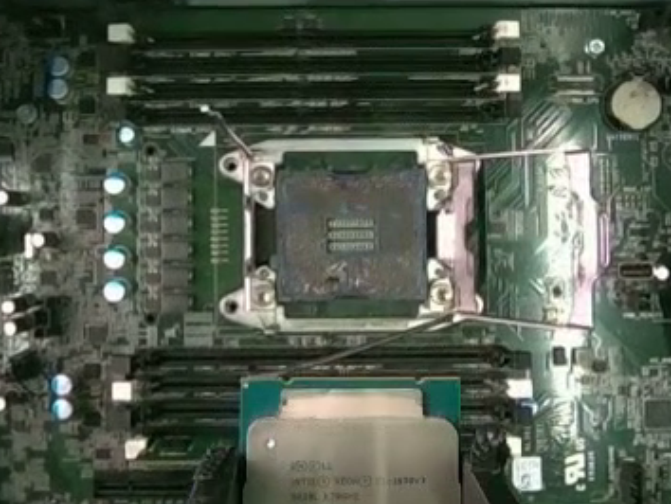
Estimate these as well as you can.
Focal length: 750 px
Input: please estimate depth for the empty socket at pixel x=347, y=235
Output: About 11.7 inches
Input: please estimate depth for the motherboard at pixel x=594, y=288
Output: About 12.0 inches
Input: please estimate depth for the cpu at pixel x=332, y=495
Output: About 6.1 inches
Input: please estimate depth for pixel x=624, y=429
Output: About 12.1 inches
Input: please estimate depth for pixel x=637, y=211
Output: About 12.0 inches
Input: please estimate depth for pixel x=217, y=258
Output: About 11.7 inches
